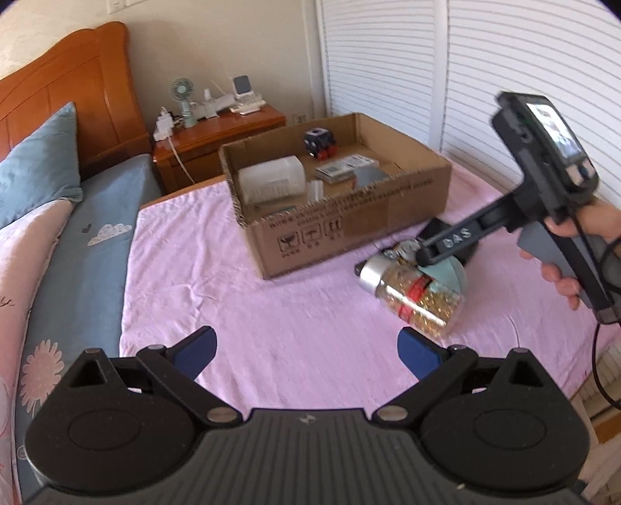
**Do you know how wide the pill bottle located at column 423, row 302 is? Answer in a sentence.**
It measures about 4.2 cm.

**Which of the pill bottle located at column 423, row 302 and the white container located at column 274, row 179 is the camera farther from? Answer in a sentence.**
It's the white container.

**What's the z-distance of the cardboard box located at column 287, row 241 from the camera? Answer in a sentence.**
Its depth is about 27.7 cm.

**Work out how far the pink sheet located at column 305, row 339 is from the camera's viewpoint. Tell me briefly.**
Approximately 25.0 cm.

**Distance from the cardboard box located at column 287, row 241 to the pink sheet located at column 305, row 339? Tell me briefly.**
About 9.4 cm.

